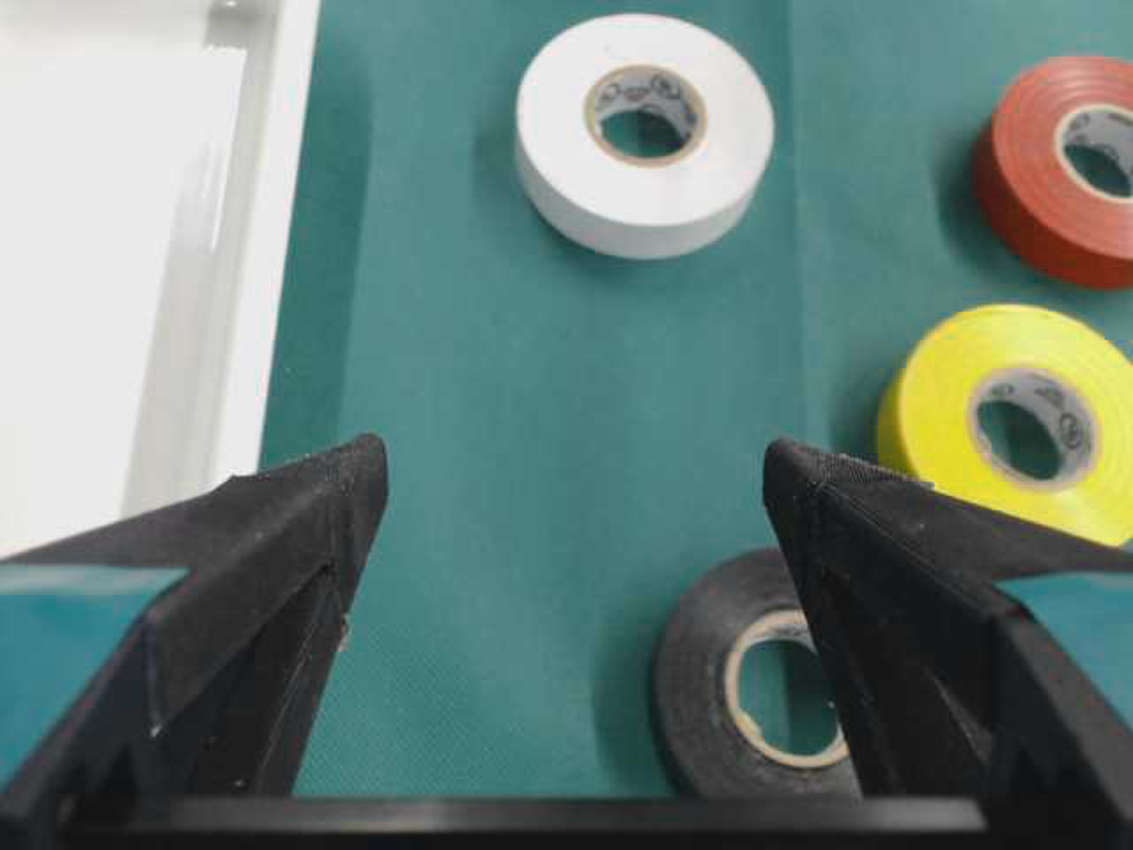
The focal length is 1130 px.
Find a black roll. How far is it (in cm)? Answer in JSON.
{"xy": [714, 757], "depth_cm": 26.0}
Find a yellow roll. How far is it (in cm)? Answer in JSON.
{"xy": [1032, 358], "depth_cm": 30.6}
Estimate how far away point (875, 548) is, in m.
0.118
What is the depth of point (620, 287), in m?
0.326
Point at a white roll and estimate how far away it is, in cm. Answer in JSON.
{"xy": [639, 208], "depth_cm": 31.6}
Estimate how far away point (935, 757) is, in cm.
12.3
